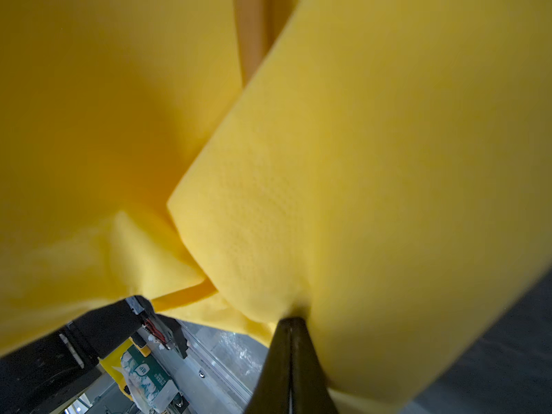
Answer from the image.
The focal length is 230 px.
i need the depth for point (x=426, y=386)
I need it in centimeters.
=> Roughly 7.0 centimeters
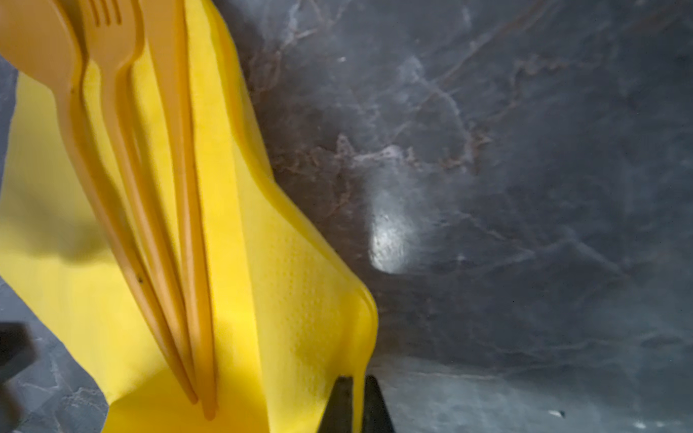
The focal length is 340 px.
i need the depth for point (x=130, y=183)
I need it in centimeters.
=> Roughly 12.0 centimeters
